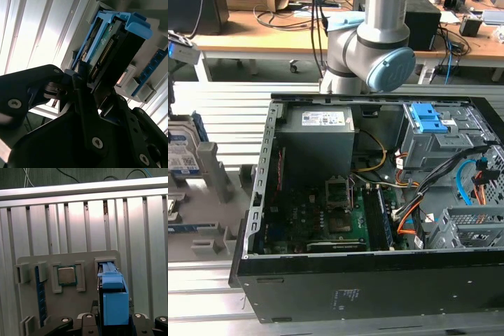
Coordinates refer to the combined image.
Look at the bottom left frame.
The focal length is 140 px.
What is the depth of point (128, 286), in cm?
28.8
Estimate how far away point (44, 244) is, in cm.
28.7
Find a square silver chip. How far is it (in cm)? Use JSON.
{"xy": [66, 274], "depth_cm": 26.7}
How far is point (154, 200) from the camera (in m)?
0.281
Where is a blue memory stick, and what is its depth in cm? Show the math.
Position in the image: (39, 295)
Endpoints: (38, 267), (43, 320)
Size in pixels = sqrt((43 - 38)^2 + (320 - 267)^2) = 53 px
Physical size ≈ 10.5 cm
Distance from the camera = focal length * physical size / size in pixels = 140 * 10.5 / 53 = 27.7 cm
